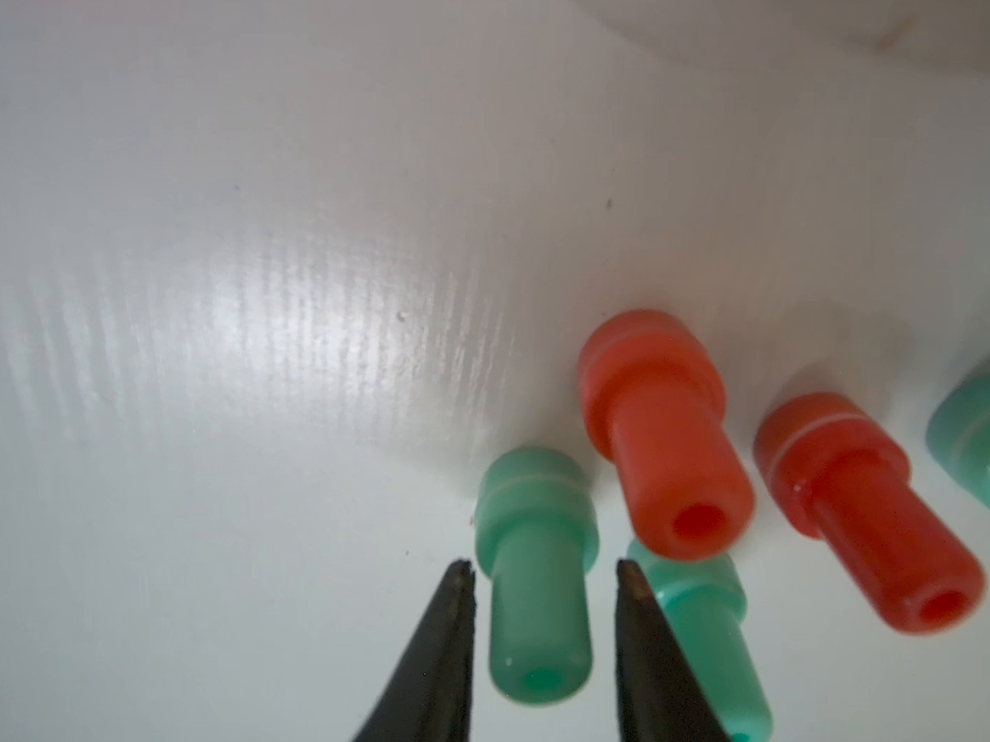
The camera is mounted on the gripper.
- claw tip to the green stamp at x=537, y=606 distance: 0.5 in
